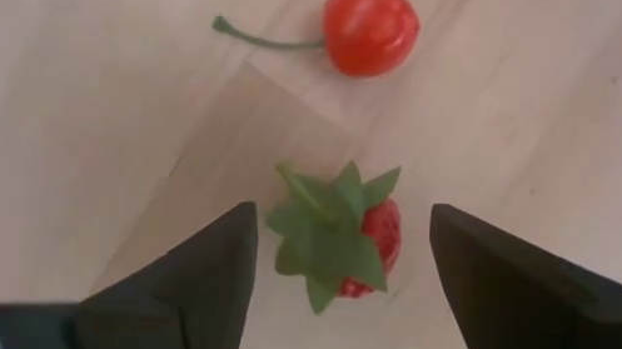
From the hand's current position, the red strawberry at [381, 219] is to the right.
